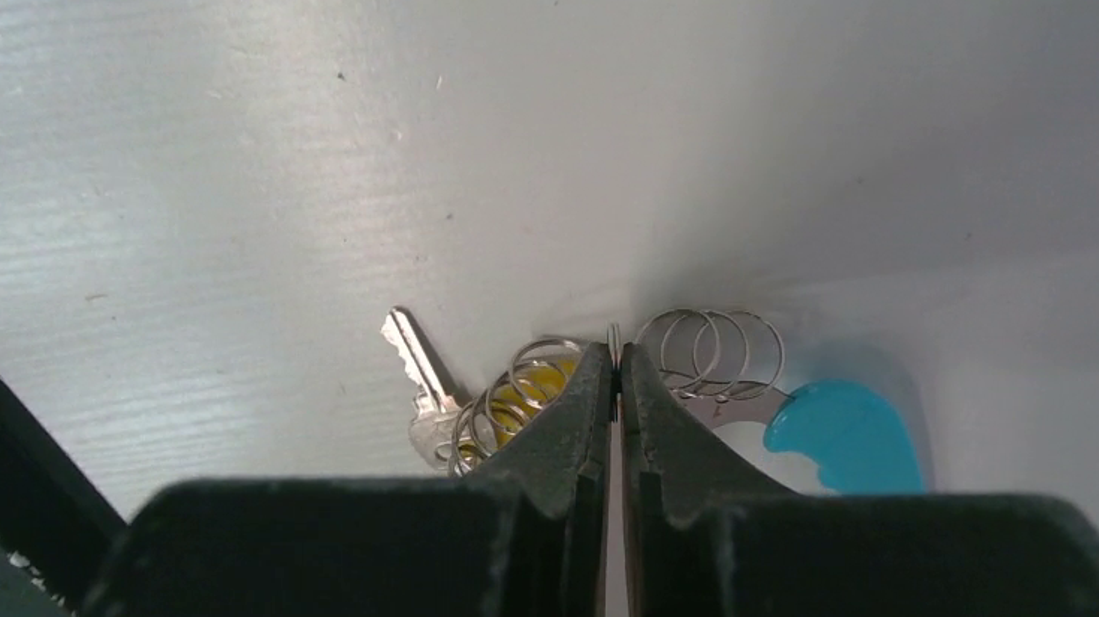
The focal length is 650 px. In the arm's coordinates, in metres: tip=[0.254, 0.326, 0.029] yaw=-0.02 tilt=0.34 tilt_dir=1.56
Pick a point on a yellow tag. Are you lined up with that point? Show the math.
Yellow tag: at (515, 399)
Going straight down, the gripper lands at: (615, 308)
Offset right in the picture ≈ -0.027 m
Offset up in the picture ≈ -0.028 m
Picture right, in the arm's axes = (cos(yaw), sin(yaw)) = (cos(-0.02), sin(-0.02)) = (1.000, -0.020)
Picture up, in the arm's axes = (-sin(yaw), cos(yaw)) = (0.020, 1.000)
Move = offset right × picture right + offset up × picture up = -0.027 × (1.000, -0.020) + (-0.028) × (0.020, 1.000) = (-0.028, -0.027) m
New position = tip + move = (0.254, 0.326) + (-0.028, -0.027) = (0.226, 0.299) m
Distance to move = √((-0.028)² + (-0.027)²) = 0.039 m
Lined up (within 0.02 m)? 0.039 ≥ 0.02, so no
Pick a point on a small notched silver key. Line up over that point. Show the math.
Small notched silver key: at (417, 369)
Going straight down, the gripper lands at: (615, 308)
Offset right in the picture ≈ -0.054 m
Offset up in the picture ≈ -0.019 m
Picture right, in the arm's axes = (cos(yaw), sin(yaw)) = (cos(-0.02), sin(-0.02)) = (1.000, -0.020)
Picture up, in the arm's axes = (-sin(yaw), cos(yaw)) = (0.020, 1.000)
Move = offset right × picture right + offset up × picture up = -0.054 × (1.000, -0.020) + (-0.019) × (0.020, 1.000) = (-0.054, -0.018) m
New position = tip + move = (0.254, 0.326) + (-0.054, -0.018) = (0.200, 0.308) m
Distance to move = √((-0.054)² + (-0.018)²) = 0.057 m
Already lined up (within 0.02 m)? 0.057 ≥ 0.02, so no
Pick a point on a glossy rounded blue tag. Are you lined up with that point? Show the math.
Glossy rounded blue tag: at (848, 433)
Going straight down, the gripper lands at: (615, 308)
Offset right in the picture ≈ 0.065 m
Offset up in the picture ≈ -0.038 m
Picture right, in the arm's axes = (cos(yaw), sin(yaw)) = (cos(-0.02), sin(-0.02)) = (1.000, -0.020)
Picture up, in the arm's axes = (-sin(yaw), cos(yaw)) = (0.020, 1.000)
Move = offset right × picture right + offset up × picture up = 0.065 × (1.000, -0.020) + (-0.038) × (0.020, 1.000) = (0.064, -0.039) m
New position = tip + move = (0.254, 0.326) + (0.064, -0.039) = (0.318, 0.287) m
Distance to move = √(0.064² + (-0.039)²) = 0.075 m
Lined up (within 0.02 m)? 0.075 ≥ 0.02, so no
